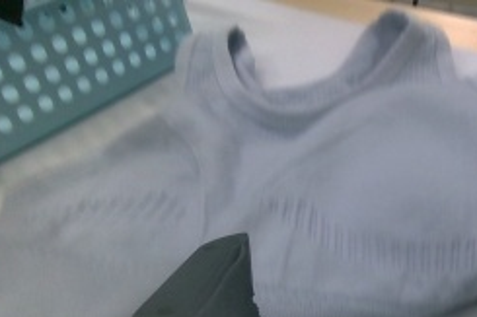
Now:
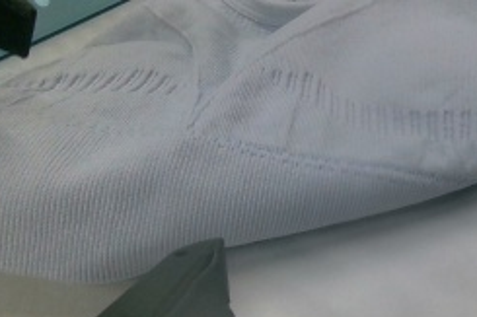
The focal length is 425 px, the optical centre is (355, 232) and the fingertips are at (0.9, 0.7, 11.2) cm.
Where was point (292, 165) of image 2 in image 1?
[285, 302]
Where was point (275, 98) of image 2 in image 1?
[272, 230]
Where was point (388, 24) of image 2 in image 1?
[374, 152]
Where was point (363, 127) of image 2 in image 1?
[349, 260]
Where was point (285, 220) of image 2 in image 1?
out of view
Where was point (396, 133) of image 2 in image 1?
[378, 266]
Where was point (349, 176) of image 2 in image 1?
[335, 312]
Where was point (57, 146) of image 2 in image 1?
[82, 284]
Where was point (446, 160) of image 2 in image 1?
[422, 294]
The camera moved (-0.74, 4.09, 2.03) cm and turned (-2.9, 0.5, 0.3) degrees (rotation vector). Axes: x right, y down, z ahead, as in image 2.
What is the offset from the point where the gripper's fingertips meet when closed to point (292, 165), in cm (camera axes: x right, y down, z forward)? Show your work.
Same point in image 1: (285, 302)
Lens distortion: small
Corrected for the turn = (285, 302) rotated by (2.9, -0.5, -0.3) degrees = (282, 281)
Parallax in y = 281 − 165 = 116 px
Pixels from centre = 281 − 232 = 49 px
Depth = (focal length × move down − pixels from centre × move ahead) / parallax = (425 × 4.09 − 49 × 2.03) / 116 = (1738.25 − 99.47) / 116 = 1638.78 / 116 = 14.1 cm
Right of the camera = (x − centre x) × depth / focal length = (292 − 355) × 14.1 / 425 = -2.1 cm
Down from the camera = (y − centre y) × depth / focal length = (165 − 232) × 14.1 / 425 = -2.2 cm
Offset = (right, down, depth) − fingertips = (-2.1, -2.2, 14.1) − (0.9, 0.7, 11.2) = (-3.0, -2.9, 2.9) cm
Would closing now pinch that exact spot? no
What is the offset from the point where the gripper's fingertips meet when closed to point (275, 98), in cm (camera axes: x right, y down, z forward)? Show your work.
Same point in image 1: (272, 230)
Lens distortion: small
Corrected for the turn = (272, 230) rotated by (2.9, -0.5, -0.3) degrees = (268, 209)
Parallax in y = 209 − 98 = 111 px
Pixels from centre = 209 − 232 = -23 px
Depth = (focal length × move down − pixels from centre × move ahead) / parallax = (425 × 4.09 − (-23) × 2.03) / 111 = (1738.25 − (-46.69)) / 111 = 1784.94 / 111 = 16.1 cm
Right of the camera = (x − centre x) × depth / focal length = (275 − 355) × 16.1 / 425 = -3.0 cm
Down from the camera = (y − centre y) × depth / focal length = (98 − 232) × 16.1 / 425 = -5.1 cm
Offset = (right, down, depth) − fingertips = (-3.0, -5.1, 16.1) − (0.9, 0.7, 11.2) = (-3.9, -5.8, 4.9) cm
Would closing now pinch that exact spot? no
